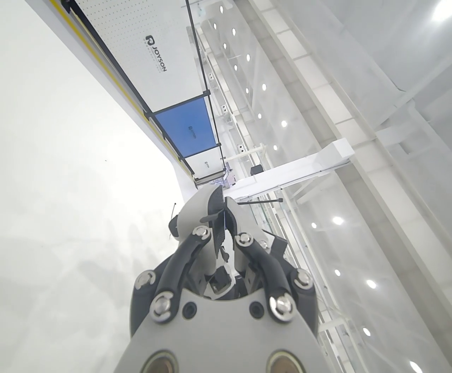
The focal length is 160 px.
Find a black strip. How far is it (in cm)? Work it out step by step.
Position in the image: (204, 93)
Edge pixels: (153, 115), (210, 91)
Span in the image = √((210 - 153)² + (115 - 91)²) = 62 px
Physical span ≈ 73.1 cm
Depth = focal length × physical span / span in the image = 160 × 73.1 / 62 = 188.6 cm
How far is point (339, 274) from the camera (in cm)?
379.5
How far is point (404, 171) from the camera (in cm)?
252.2
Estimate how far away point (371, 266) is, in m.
3.042
